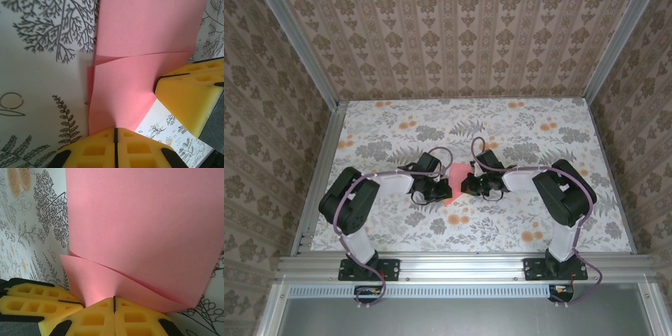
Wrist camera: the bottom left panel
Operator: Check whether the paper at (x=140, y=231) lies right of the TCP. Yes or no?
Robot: Yes.
